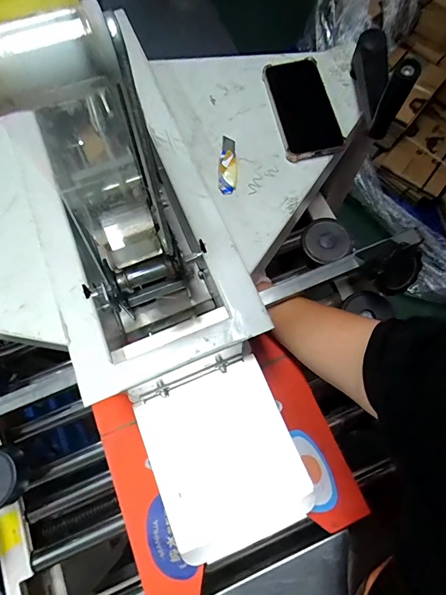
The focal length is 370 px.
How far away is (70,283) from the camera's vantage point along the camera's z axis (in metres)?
0.42

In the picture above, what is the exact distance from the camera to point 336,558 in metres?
0.50

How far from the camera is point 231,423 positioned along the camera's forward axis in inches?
18.56

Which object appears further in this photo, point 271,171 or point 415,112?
point 415,112

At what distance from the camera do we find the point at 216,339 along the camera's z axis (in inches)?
15.30

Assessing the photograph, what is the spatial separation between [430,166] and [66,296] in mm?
1269

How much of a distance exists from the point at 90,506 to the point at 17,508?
107mm

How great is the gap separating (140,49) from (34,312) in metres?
0.39

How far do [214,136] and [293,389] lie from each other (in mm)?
374

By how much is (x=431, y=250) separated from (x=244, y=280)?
1049 millimetres

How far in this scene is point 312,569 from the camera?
0.50 meters

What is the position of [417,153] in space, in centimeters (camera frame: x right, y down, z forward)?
(64.5, -47.8, 121.7)

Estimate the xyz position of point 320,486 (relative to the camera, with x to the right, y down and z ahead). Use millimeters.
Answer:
(128, 247, 480)

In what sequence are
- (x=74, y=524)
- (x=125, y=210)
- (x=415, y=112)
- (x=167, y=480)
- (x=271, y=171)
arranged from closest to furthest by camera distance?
(x=125, y=210) < (x=167, y=480) < (x=271, y=171) < (x=74, y=524) < (x=415, y=112)

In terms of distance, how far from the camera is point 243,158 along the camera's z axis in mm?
501

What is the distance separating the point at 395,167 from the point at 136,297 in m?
1.13

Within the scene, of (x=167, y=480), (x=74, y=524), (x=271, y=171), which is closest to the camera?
(x=167, y=480)

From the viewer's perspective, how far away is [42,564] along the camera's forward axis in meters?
0.52

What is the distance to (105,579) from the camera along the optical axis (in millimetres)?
897

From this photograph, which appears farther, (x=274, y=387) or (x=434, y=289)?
(x=434, y=289)

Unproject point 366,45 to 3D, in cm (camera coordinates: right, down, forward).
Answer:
(19.6, -34.5, 50.2)

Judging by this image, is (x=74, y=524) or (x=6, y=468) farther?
(x=74, y=524)

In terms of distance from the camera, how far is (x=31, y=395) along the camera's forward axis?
1.455 ft
